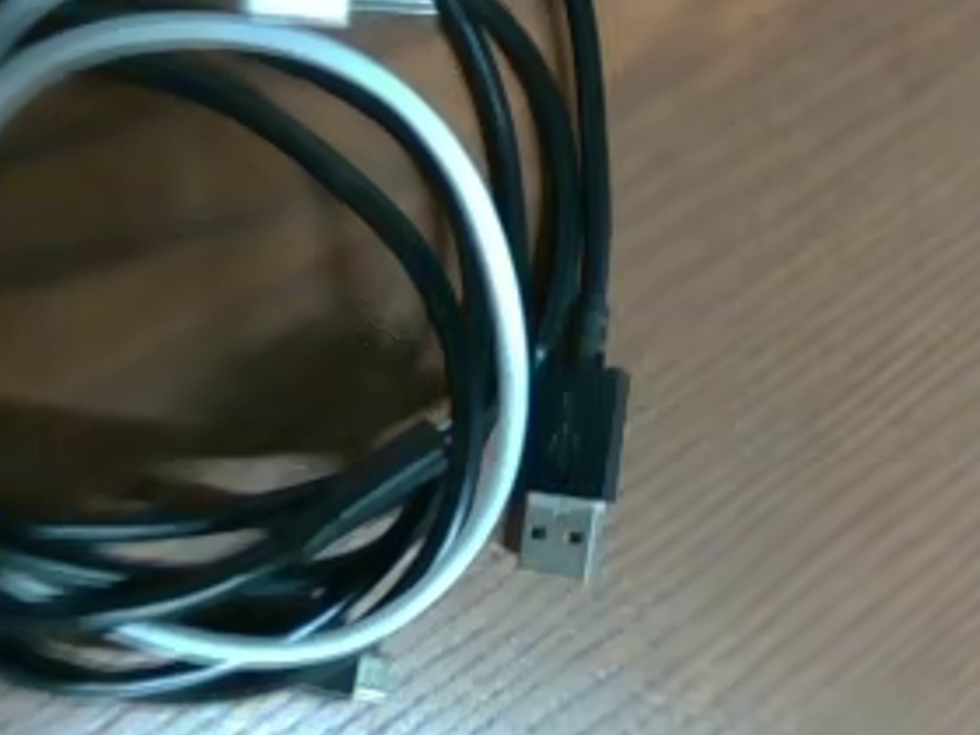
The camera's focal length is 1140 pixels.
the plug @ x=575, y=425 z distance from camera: 17 centimetres
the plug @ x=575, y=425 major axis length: 3 centimetres
